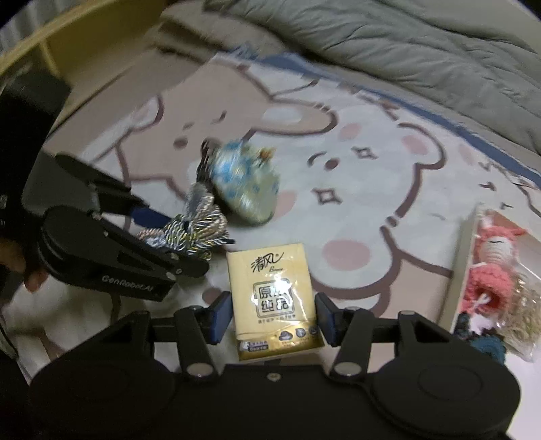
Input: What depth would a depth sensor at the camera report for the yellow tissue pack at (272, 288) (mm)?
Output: approximately 134 millimetres
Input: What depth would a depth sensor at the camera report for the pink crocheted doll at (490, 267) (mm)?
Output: approximately 185 millimetres
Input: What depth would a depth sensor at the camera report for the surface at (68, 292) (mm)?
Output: approximately 232 millimetres
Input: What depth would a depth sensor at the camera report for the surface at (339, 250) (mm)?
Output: approximately 248 millimetres
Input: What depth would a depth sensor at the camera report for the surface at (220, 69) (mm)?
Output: approximately 442 millimetres
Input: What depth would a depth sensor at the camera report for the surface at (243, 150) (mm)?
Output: approximately 239 millimetres
